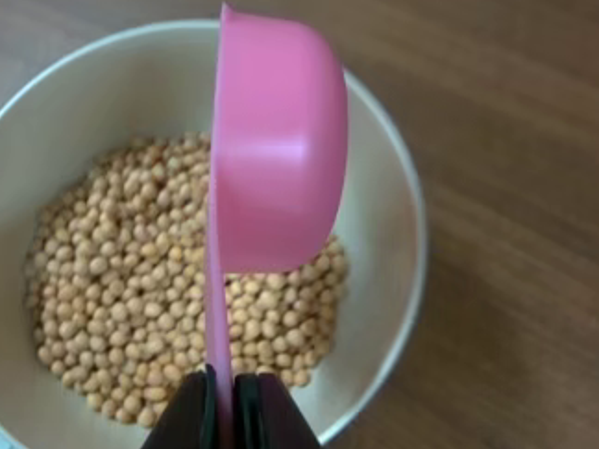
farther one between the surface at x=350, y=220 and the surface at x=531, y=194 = The surface at x=531, y=194
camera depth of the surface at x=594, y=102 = 0.326m
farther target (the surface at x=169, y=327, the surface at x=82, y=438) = The surface at x=169, y=327
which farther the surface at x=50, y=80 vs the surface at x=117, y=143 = The surface at x=117, y=143
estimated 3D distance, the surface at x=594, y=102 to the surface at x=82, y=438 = 0.293m
